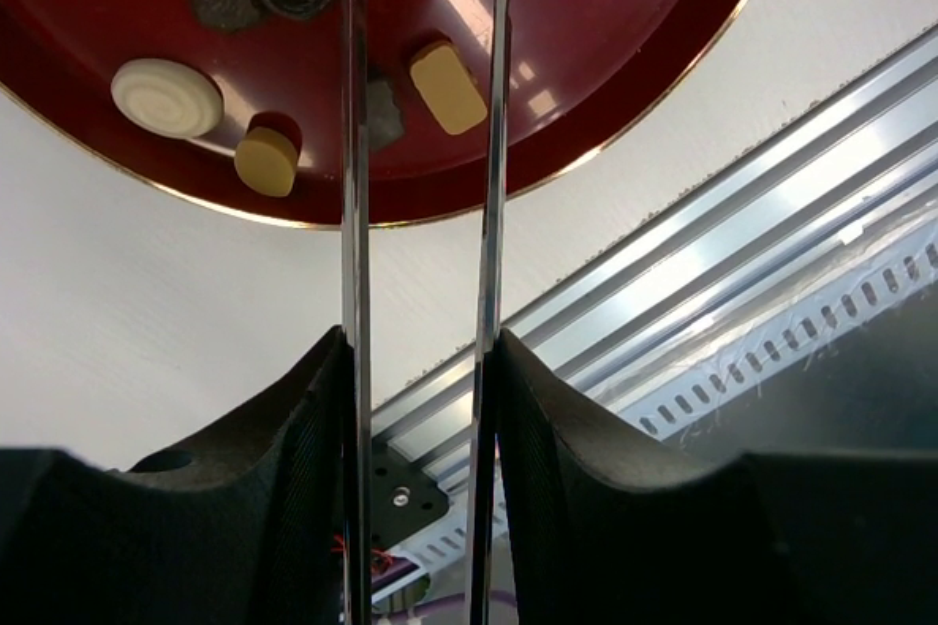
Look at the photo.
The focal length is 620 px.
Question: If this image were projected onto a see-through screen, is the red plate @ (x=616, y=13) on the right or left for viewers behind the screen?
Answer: left

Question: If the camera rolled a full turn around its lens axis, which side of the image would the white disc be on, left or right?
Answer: left

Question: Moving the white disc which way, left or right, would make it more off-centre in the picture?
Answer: left

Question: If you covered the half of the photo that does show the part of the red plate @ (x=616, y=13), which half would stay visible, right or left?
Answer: left

